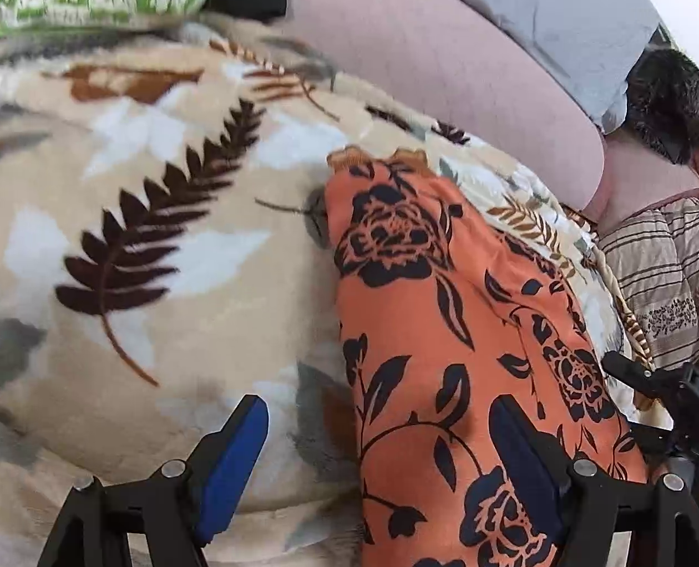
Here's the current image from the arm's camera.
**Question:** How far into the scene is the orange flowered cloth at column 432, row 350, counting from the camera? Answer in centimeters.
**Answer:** ~13.5 centimeters

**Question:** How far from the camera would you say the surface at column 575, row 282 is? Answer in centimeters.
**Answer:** ~39.1 centimeters

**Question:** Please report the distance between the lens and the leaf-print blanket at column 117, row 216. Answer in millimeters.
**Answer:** ~157 millimeters

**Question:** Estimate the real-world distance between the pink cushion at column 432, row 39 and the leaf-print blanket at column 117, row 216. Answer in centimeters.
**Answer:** ~41.2 centimeters

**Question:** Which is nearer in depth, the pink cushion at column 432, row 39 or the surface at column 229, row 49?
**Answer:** The surface at column 229, row 49

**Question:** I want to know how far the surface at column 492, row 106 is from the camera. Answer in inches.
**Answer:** ~16.1 inches

